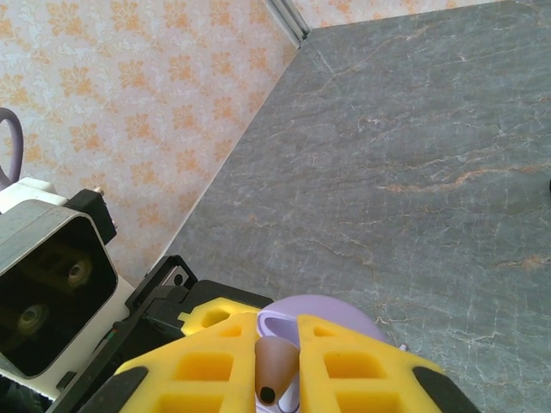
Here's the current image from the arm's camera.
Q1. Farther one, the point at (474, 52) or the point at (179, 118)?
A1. point at (179, 118)

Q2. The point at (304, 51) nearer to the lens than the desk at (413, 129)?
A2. no

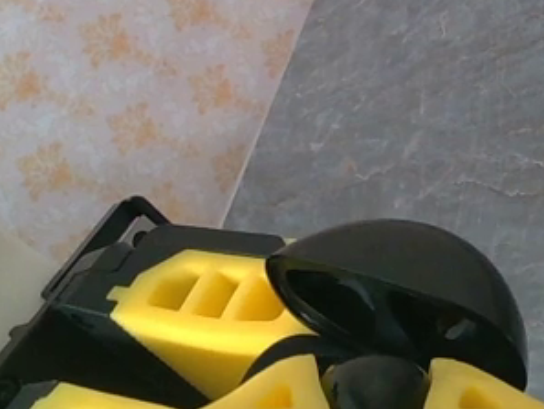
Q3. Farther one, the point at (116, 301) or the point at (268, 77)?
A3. point at (268, 77)

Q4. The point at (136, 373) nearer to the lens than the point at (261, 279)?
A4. no

